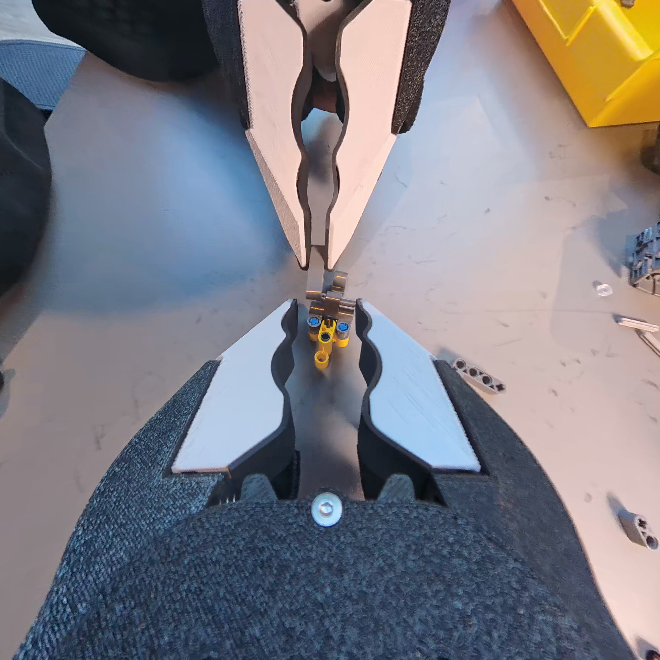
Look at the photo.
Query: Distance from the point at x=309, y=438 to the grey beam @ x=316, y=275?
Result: 3.4 inches.
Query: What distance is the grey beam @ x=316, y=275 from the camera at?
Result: 5.6 inches.
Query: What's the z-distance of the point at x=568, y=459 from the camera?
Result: 6.0 inches.
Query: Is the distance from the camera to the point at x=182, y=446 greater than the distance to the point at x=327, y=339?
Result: No.
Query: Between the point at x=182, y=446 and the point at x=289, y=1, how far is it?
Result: 6.5 inches.
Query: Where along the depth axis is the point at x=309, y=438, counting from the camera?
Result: 5.8 inches.
